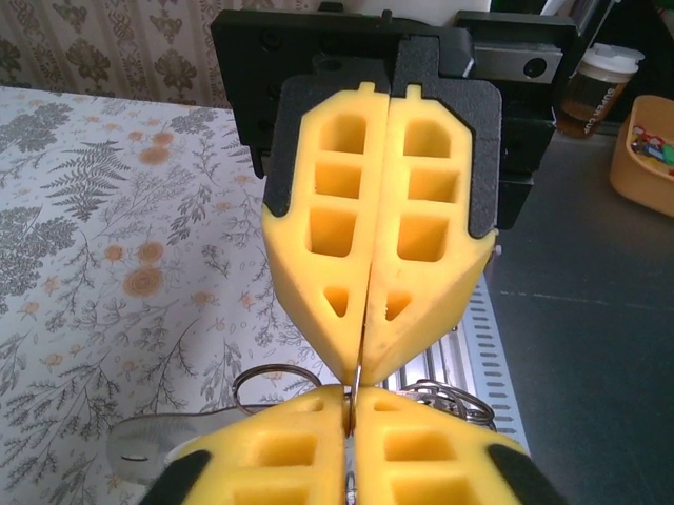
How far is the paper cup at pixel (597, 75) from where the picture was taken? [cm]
The depth is 64 centimetres.
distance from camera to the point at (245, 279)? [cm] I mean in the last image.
Maybe 46 centimetres.
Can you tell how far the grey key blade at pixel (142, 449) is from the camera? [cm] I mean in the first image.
Maybe 34 centimetres.
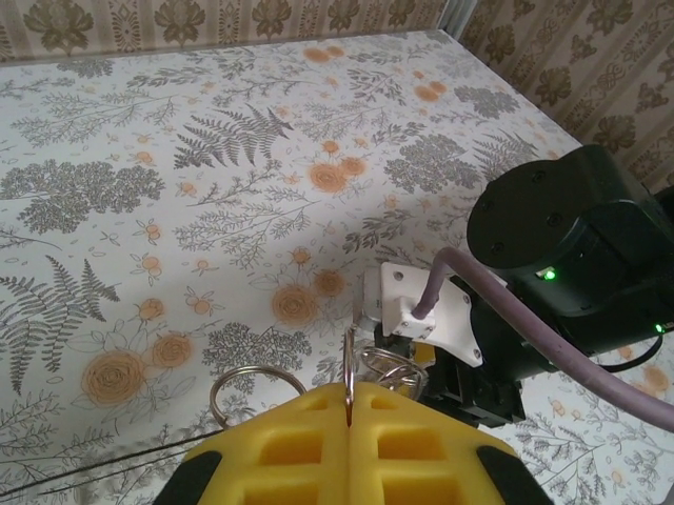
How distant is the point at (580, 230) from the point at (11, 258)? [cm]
About 39 centimetres.
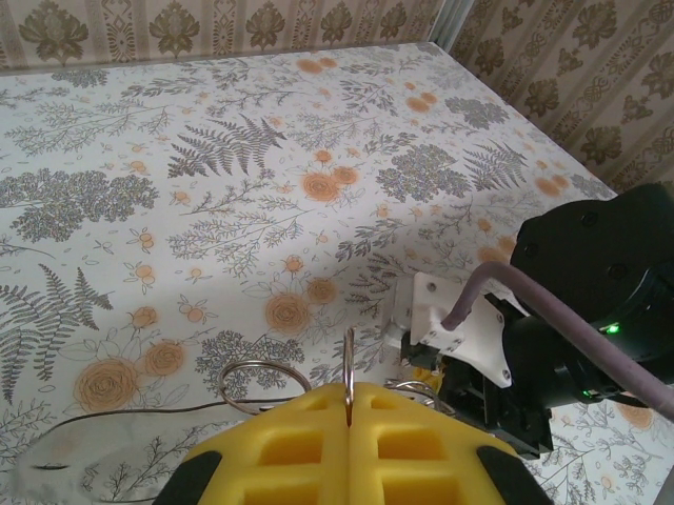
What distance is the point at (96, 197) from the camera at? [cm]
38 centimetres or so.
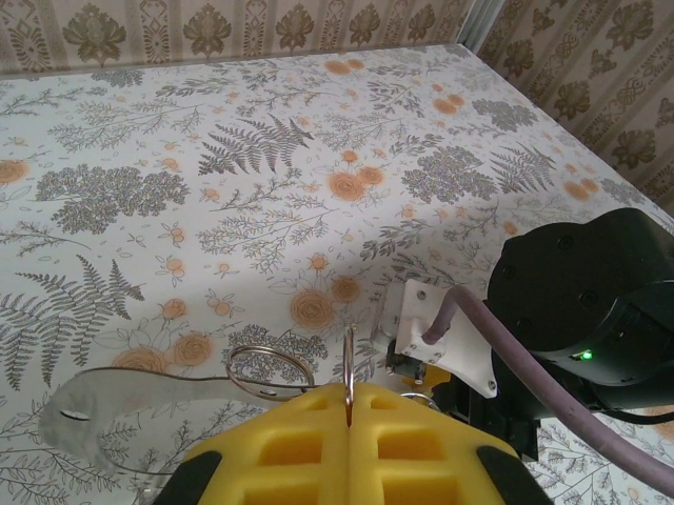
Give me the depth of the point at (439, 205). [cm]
Depth: 51 centimetres.
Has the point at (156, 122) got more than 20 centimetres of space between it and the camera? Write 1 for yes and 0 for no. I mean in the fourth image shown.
1
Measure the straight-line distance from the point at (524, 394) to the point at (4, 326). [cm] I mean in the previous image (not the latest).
approx 36 centimetres
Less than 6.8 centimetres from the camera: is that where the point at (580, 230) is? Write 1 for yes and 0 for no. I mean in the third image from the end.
0
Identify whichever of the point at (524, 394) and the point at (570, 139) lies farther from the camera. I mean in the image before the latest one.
The point at (570, 139) is further.
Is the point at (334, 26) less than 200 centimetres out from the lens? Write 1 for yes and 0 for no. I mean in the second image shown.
1
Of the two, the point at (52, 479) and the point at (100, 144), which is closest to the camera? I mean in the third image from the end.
The point at (52, 479) is the nearer one.
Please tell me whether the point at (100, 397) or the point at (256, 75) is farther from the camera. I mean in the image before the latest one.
The point at (256, 75) is further.
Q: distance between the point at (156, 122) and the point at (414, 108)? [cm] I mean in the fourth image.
approx 37 centimetres
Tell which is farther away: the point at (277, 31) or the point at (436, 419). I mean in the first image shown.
The point at (277, 31), I'd say.
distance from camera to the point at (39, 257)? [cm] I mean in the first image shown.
About 44 centimetres.
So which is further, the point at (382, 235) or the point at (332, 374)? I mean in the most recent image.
The point at (382, 235) is more distant.
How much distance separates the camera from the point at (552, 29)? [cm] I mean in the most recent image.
The camera is 75 centimetres from the point at (552, 29).
